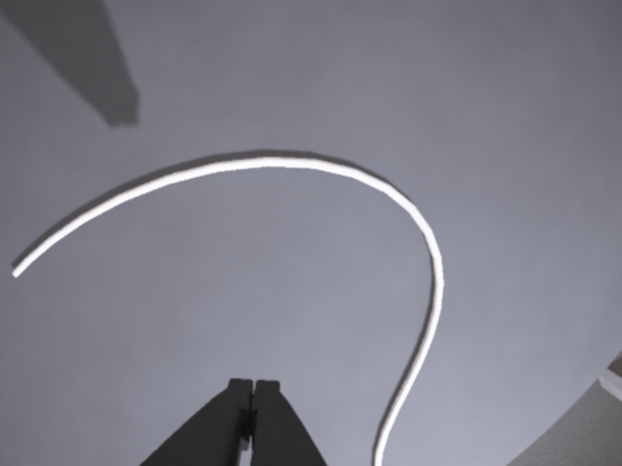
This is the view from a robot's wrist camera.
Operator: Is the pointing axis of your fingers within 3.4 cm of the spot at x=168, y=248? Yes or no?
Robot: no
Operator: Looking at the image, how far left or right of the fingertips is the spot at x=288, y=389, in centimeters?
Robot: Around 1.2 cm to the right.
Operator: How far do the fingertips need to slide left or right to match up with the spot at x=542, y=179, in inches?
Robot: Around 7.6 in to the right.
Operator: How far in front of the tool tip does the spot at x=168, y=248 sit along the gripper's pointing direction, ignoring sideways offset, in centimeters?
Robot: I'd say 10.3 cm.
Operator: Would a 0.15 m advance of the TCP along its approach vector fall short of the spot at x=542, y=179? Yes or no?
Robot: no
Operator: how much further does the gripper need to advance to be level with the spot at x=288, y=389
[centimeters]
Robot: That'd be 10.3 cm.
